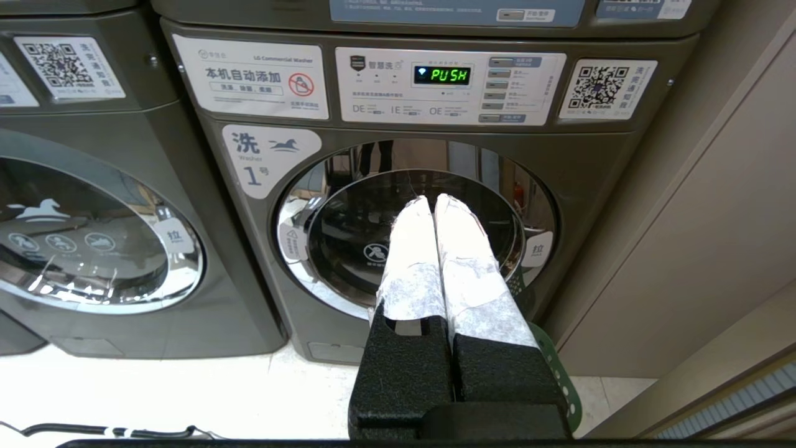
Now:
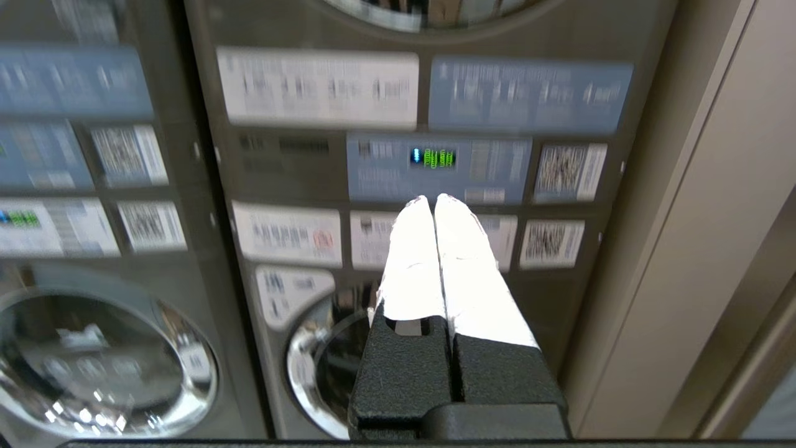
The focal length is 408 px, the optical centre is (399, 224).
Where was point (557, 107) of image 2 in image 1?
out of view
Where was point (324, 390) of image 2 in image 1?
[320, 263]
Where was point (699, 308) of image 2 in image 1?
[771, 175]
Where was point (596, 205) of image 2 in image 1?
[680, 32]
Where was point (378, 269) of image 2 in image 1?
[378, 127]
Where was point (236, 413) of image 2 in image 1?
[230, 283]
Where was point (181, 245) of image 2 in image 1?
[120, 97]
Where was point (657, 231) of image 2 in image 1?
[755, 73]
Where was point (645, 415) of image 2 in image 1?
[666, 287]
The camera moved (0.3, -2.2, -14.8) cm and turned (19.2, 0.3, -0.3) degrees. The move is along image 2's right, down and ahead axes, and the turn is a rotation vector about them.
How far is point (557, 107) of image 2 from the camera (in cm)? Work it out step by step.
Same point in image 1: out of view, so can't triangulate
Depth: about 58.3 cm
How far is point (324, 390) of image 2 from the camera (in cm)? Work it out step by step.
Same point in image 1: (320, 263)
Lens distortion: small
Corrected for the turn = (320, 263) rotated by (-19.2, -0.3, 0.3) degrees = (310, 411)
Shift in y = 411 - 390 = 21 px
Pixels from centre = 411 - 224 = 187 px
Depth = (focal length * move down - pixels from centre * move ahead) / shift = (408 * (-2.2) - 187 * (-14.8)) / 21 = (-897.6 - (-2767.6)) / 21 = 1870 / 21 = 89.0 cm
